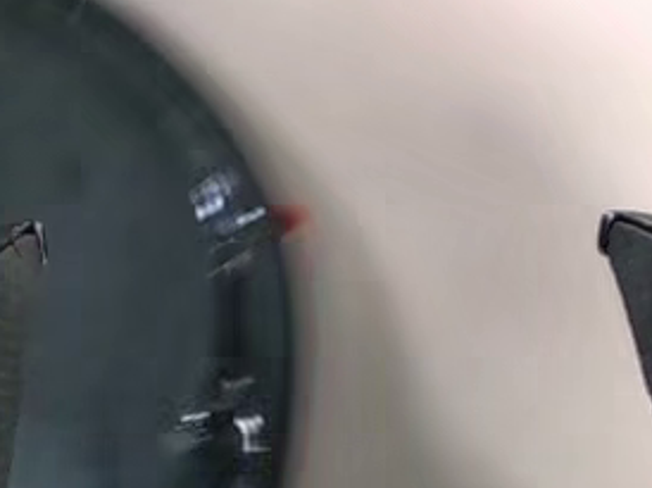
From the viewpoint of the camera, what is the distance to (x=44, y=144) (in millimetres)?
168

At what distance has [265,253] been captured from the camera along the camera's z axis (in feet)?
0.525

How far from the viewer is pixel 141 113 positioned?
0.559ft

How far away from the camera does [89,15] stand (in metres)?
0.181

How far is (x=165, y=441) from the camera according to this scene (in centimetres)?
14.5

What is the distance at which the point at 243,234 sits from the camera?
16.1cm

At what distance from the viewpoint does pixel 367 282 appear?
0.552 ft

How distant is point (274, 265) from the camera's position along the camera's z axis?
15.9cm
